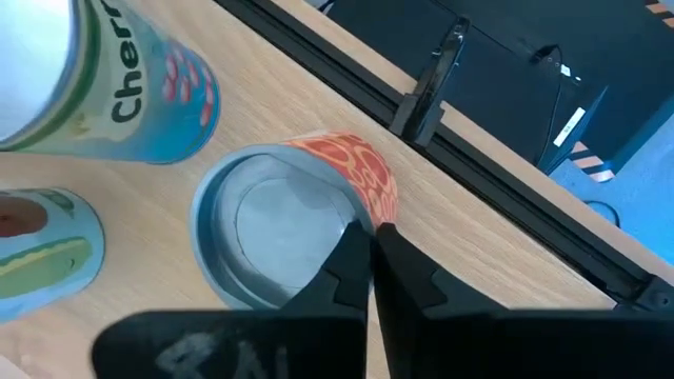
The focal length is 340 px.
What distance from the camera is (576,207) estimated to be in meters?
0.204

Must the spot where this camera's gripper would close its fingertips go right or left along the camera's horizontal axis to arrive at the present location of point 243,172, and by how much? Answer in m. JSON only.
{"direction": "left", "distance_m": 0.042}

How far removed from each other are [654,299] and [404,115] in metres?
0.173

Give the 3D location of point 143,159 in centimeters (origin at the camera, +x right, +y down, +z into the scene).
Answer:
(-8.9, -1.3, 15.7)

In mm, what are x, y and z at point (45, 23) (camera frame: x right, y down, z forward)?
(-78, -44, 90)

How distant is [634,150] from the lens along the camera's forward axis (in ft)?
3.369

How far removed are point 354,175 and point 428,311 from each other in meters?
0.057

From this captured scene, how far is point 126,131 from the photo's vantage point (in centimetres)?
12.3

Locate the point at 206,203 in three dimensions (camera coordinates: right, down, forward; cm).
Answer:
(-4.4, 0.5, 11.7)

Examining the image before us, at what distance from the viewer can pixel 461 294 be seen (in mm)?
65

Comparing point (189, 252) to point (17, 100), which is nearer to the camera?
point (17, 100)

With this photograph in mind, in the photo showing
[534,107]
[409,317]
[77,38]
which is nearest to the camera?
[409,317]

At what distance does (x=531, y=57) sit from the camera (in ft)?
1.803

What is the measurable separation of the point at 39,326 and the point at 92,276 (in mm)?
108

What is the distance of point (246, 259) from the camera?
124mm

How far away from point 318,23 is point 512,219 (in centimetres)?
16.6

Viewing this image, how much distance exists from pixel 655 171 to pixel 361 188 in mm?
1349

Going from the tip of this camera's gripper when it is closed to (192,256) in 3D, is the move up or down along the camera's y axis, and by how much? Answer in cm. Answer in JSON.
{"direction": "down", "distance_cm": 1.9}

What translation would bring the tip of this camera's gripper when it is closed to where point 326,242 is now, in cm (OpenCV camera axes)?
(-1.4, 0.0, 0.9)

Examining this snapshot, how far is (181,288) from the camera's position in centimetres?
18.9

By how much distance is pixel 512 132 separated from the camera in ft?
1.817

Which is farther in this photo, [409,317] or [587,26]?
[587,26]

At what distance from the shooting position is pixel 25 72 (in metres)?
0.091

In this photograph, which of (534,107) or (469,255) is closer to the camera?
(469,255)

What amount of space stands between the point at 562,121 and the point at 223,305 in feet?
1.966

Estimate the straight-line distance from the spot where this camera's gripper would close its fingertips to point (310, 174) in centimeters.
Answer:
3.0

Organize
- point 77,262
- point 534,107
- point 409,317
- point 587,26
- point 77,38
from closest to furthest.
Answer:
1. point 409,317
2. point 77,38
3. point 77,262
4. point 534,107
5. point 587,26
